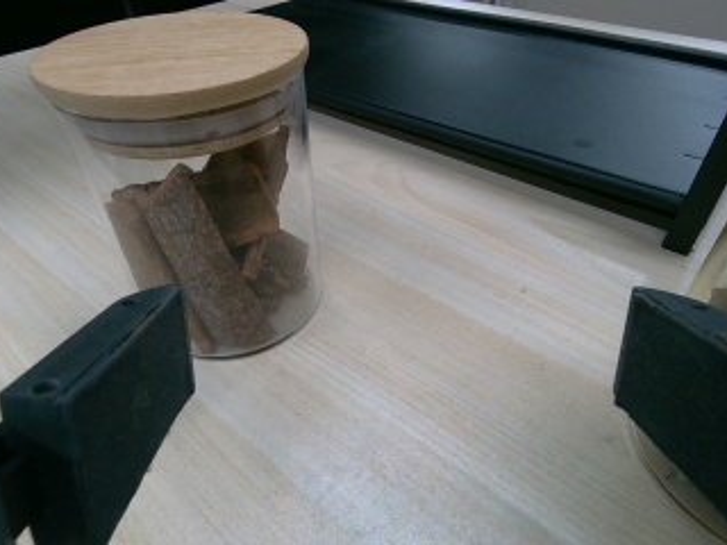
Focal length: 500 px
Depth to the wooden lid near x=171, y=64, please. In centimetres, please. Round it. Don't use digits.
Eleven centimetres
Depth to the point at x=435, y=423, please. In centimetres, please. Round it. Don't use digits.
Fourteen centimetres
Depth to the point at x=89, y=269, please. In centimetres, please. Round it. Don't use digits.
Nineteen centimetres
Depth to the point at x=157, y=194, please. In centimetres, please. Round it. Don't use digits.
Twelve centimetres
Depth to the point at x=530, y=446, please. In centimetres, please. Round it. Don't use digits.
Fourteen centimetres
